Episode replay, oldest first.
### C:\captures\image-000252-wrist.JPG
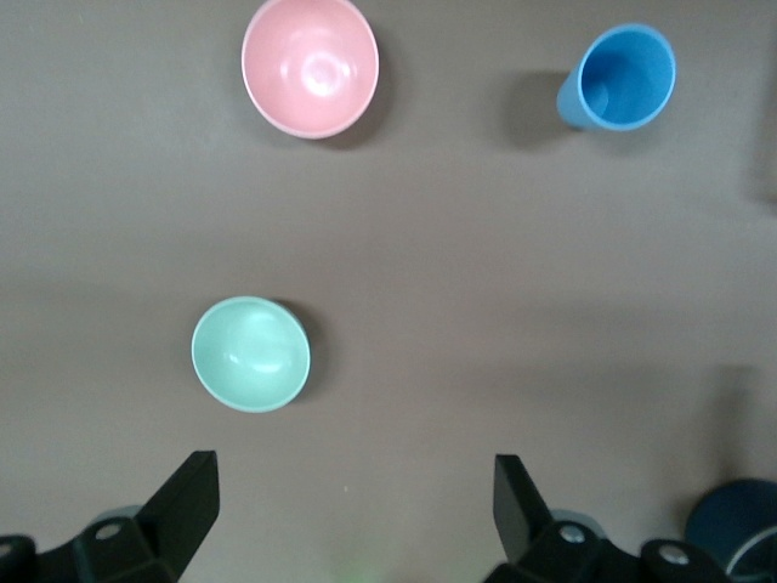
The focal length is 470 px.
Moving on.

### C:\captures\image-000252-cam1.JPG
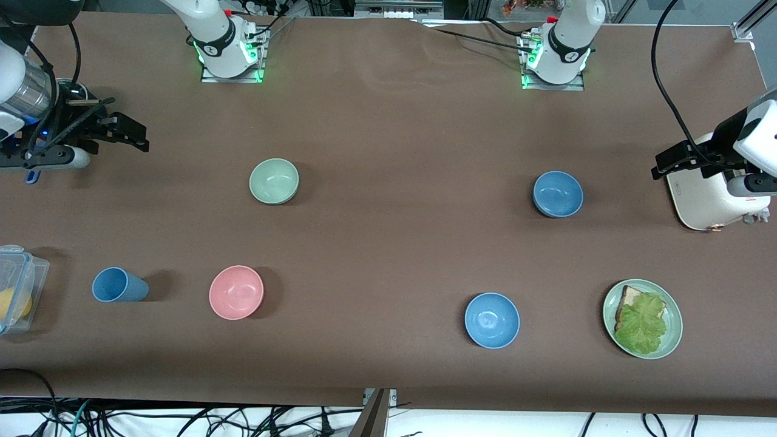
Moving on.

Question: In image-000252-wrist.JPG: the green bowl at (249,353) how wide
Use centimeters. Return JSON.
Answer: {"result_cm": 13.4}

